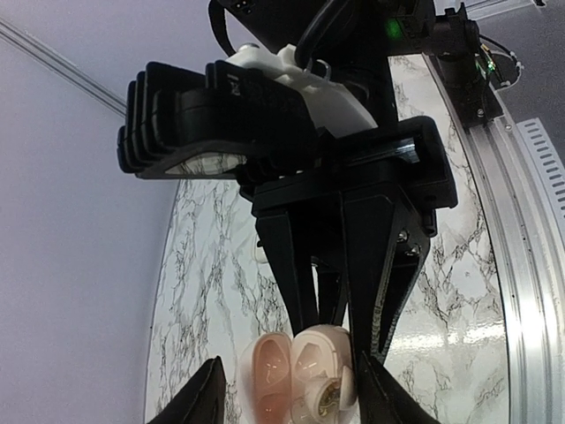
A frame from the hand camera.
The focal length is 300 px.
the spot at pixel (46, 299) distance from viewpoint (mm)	479
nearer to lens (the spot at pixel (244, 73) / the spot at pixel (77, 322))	spot at pixel (244, 73)
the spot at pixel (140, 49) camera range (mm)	584
